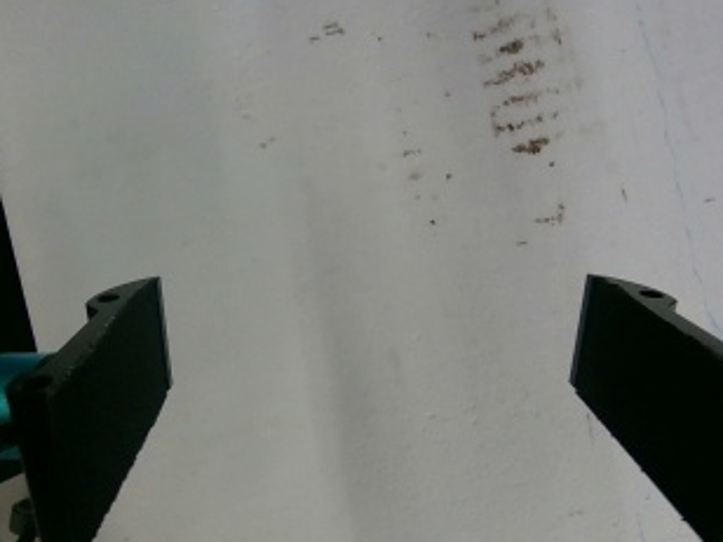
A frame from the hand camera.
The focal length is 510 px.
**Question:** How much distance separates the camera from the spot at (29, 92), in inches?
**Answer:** 8.5

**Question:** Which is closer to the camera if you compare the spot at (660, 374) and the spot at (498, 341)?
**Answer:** spot at (660, 374)

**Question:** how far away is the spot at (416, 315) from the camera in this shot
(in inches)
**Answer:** 9.1

